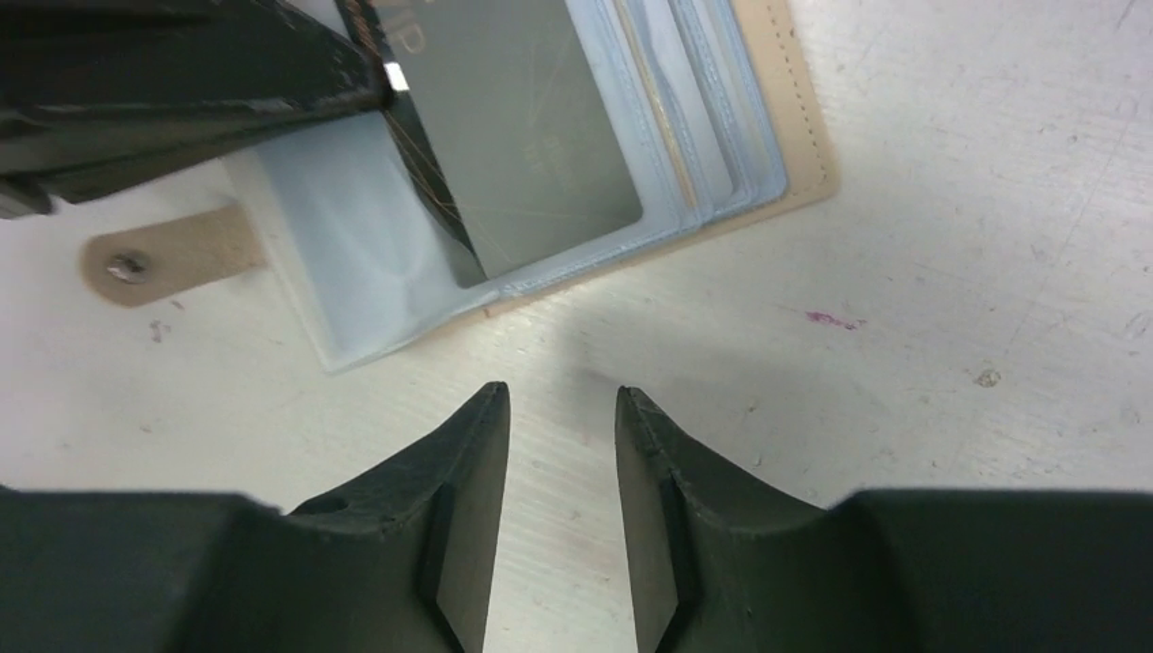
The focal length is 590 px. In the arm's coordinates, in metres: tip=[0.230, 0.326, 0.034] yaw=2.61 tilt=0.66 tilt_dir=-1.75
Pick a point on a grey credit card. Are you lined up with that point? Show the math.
Grey credit card: at (530, 136)
Going straight down, the gripper lands at: (587, 361)
Offset right in the picture ≈ -0.014 m
Offset up in the picture ≈ 0.064 m
Picture right, in the arm's axes = (cos(yaw), sin(yaw)) = (cos(2.61), sin(2.61)) = (-0.862, 0.507)
Picture up, in the arm's axes = (-sin(yaw), cos(yaw)) = (-0.507, -0.862)
Move = offset right · picture right + offset up · picture up = -0.014 · (-0.862, 0.507) + 0.064 · (-0.507, -0.862) = (-0.020, -0.062) m
New position = tip + move = (0.230, 0.326) + (-0.020, -0.062) = (0.210, 0.264) m
Distance to move = √((-0.020)² + (-0.062)²) = 0.065 m
Lined up (within 0.02 m)? 0.065 ≥ 0.02, so no
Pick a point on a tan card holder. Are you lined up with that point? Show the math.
Tan card holder: at (804, 155)
Going straight down, the gripper lands at: (587, 361)
Offset right in the picture ≈ 0.056 m
Offset up in the picture ≈ 0.059 m
Picture right, in the arm's axes = (cos(yaw), sin(yaw)) = (cos(2.61), sin(2.61)) = (-0.862, 0.507)
Picture up, in the arm's axes = (-sin(yaw), cos(yaw)) = (-0.507, -0.862)
Move = offset right · picture right + offset up · picture up = 0.056 · (-0.862, 0.507) + 0.059 · (-0.507, -0.862) = (-0.078, -0.022) m
New position = tip + move = (0.230, 0.326) + (-0.078, -0.022) = (0.152, 0.304) m
Distance to move = √((-0.078)² + (-0.022)²) = 0.081 m
Lined up (within 0.02 m)? 0.081 ≥ 0.02, so no
